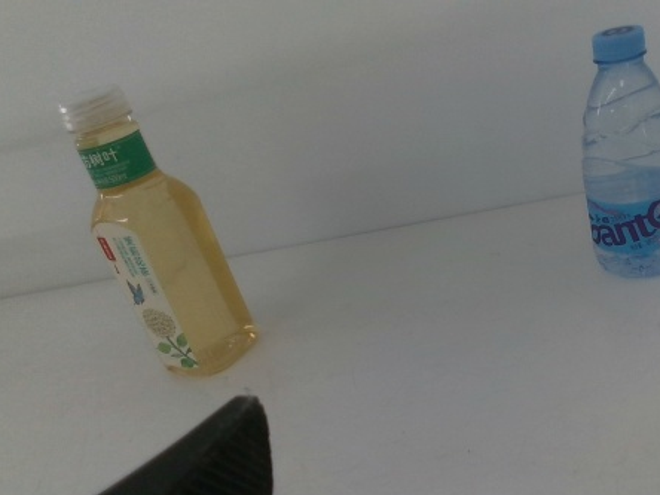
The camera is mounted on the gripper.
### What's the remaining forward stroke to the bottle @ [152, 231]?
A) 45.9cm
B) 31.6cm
B

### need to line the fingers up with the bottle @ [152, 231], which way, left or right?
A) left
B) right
A

